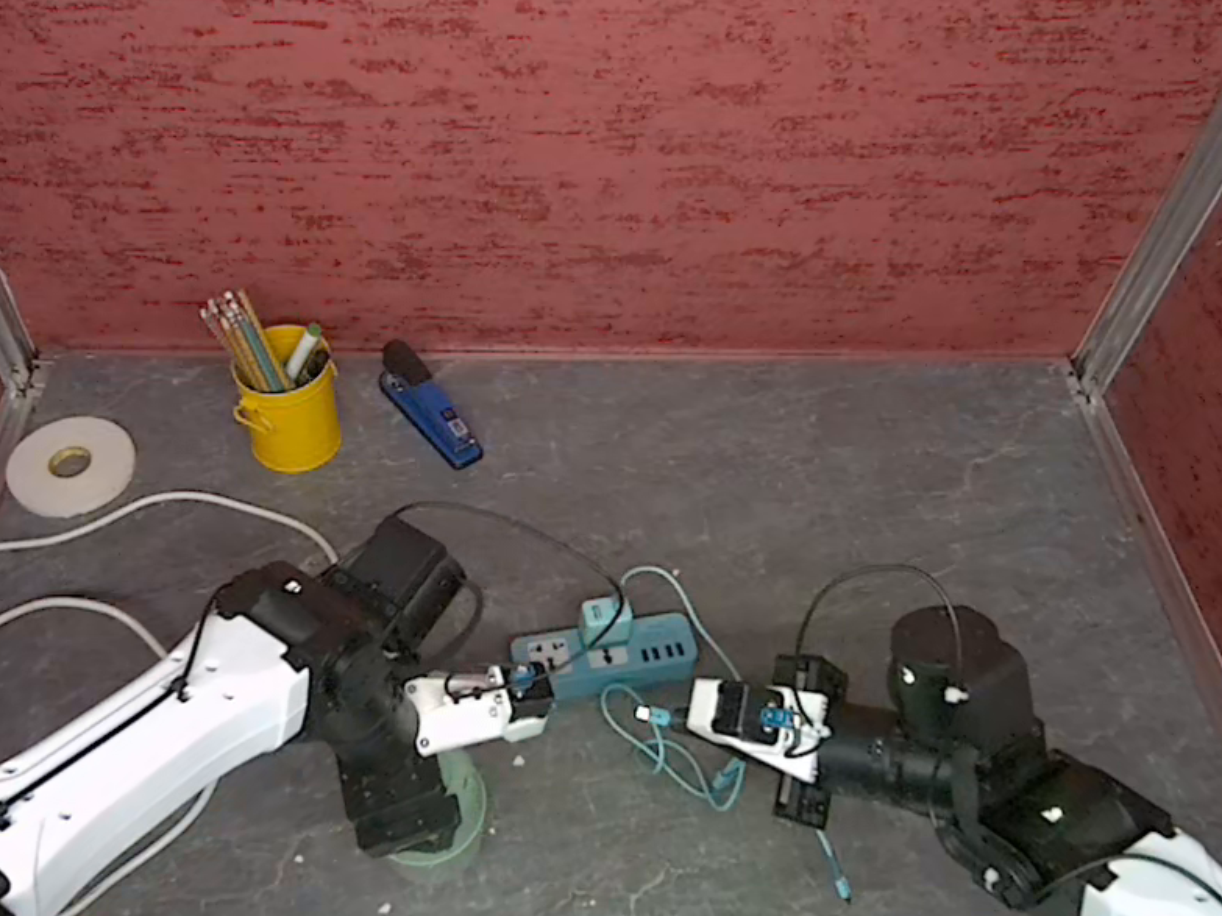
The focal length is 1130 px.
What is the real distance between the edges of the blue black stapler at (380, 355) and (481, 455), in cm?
15.8
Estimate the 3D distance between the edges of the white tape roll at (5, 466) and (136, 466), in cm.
13.4
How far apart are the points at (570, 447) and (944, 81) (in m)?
0.482
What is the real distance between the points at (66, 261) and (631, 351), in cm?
60.8
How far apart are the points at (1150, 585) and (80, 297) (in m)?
1.111
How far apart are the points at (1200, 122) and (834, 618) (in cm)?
56.7
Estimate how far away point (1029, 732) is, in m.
0.617
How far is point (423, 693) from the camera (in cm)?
75.3
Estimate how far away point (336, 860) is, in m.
0.891
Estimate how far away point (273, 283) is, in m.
1.185
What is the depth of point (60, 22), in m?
0.967
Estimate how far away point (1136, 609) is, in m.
1.047
